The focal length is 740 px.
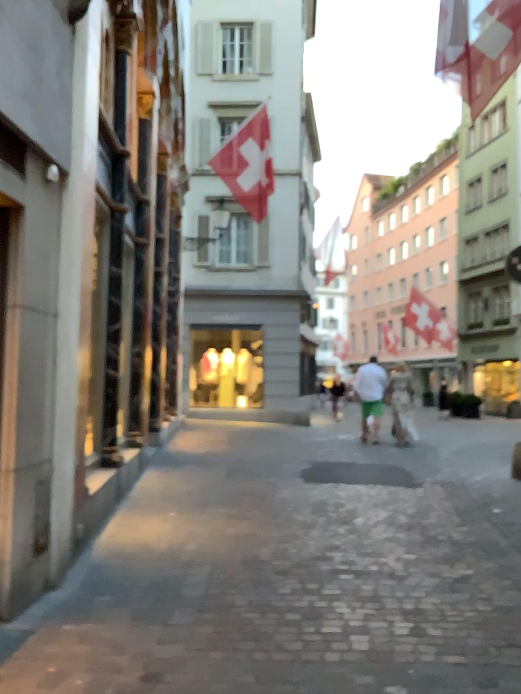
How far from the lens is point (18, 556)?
160 inches

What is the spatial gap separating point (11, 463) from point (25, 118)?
6.10 ft

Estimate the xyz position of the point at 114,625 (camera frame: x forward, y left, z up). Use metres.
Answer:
(3.85, 0.75, -1.42)

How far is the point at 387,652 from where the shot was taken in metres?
3.52

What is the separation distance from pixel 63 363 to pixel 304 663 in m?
2.18

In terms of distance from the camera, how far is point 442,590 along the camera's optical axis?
14.7 ft

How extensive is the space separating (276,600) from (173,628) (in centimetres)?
70

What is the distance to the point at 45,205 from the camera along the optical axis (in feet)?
14.0

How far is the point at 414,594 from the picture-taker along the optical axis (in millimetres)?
4401

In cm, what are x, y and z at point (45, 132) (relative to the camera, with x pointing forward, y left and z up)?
(425, 125, 125)

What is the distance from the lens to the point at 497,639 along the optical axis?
373 cm

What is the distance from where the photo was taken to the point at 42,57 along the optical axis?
418 centimetres

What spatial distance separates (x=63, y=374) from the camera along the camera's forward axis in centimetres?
446

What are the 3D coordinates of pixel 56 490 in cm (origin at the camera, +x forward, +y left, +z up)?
(450, 124, -87)

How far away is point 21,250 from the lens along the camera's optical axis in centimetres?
417
